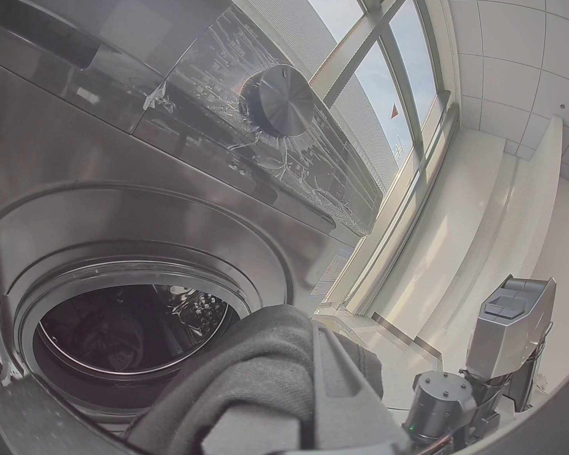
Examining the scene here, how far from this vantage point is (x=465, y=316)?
1.676 m

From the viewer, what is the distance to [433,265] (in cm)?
193.7

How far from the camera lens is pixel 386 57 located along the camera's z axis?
0.954 meters

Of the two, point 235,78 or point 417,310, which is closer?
point 235,78

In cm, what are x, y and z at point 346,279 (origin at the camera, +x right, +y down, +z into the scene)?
(63.9, 54.7, 196.9)

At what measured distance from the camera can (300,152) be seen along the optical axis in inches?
6.97

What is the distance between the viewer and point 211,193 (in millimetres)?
151

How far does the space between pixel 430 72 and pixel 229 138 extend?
2458 millimetres

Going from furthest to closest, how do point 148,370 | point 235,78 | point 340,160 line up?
point 148,370
point 340,160
point 235,78

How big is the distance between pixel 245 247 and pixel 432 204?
2.599 m

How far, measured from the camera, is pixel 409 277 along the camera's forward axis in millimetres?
2053

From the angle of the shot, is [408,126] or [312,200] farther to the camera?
[408,126]

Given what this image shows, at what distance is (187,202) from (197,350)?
34.8 centimetres

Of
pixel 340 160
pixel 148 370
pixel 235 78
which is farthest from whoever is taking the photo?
pixel 148 370

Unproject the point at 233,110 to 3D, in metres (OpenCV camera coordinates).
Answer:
(-0.036, -0.080, 0.123)

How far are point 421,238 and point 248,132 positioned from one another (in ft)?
8.303

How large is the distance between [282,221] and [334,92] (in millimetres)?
837

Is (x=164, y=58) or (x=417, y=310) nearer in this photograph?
(x=164, y=58)

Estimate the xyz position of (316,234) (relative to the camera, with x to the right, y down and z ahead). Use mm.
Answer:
(42, 9, 258)

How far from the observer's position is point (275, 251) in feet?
0.757

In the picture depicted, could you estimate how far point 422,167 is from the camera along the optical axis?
6.154 feet

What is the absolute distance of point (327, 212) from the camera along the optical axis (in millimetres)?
243

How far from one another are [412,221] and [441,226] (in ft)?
1.373
